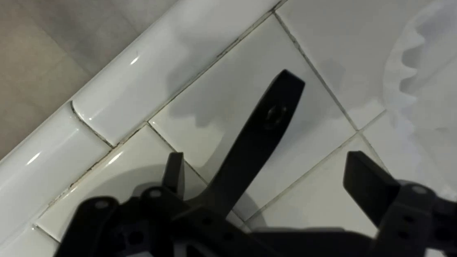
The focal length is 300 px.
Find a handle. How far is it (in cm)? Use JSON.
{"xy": [248, 152], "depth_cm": 15.8}
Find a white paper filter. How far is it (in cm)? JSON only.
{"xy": [434, 119], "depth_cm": 22.9}
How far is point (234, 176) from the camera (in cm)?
16.2
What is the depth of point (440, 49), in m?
0.21
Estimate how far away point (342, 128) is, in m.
0.22
